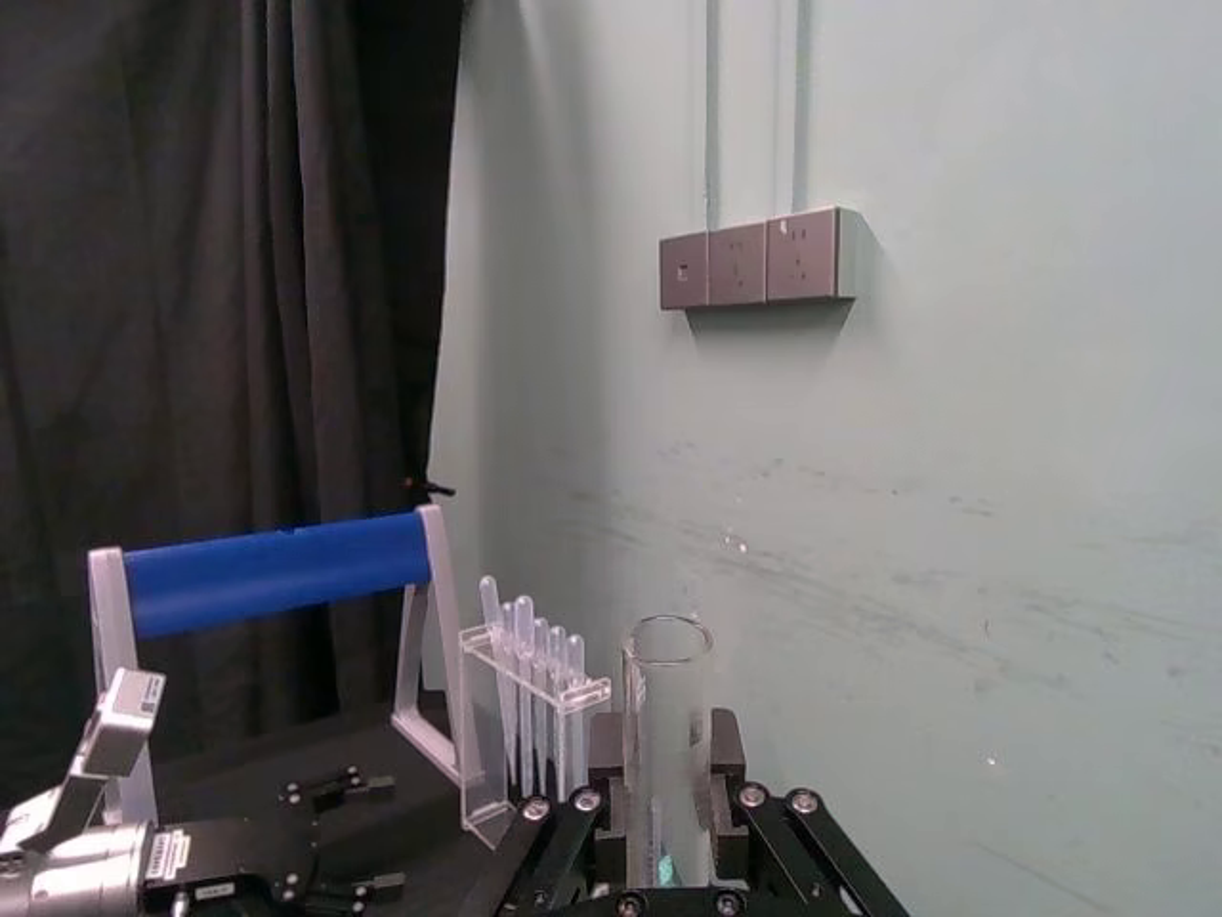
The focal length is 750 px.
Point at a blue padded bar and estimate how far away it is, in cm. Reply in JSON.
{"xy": [188, 587], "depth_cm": 61.0}
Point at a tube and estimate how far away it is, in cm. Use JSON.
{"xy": [652, 753], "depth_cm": 14.5}
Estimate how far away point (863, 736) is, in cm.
79.9
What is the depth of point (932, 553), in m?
0.72
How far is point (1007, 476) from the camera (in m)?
0.65
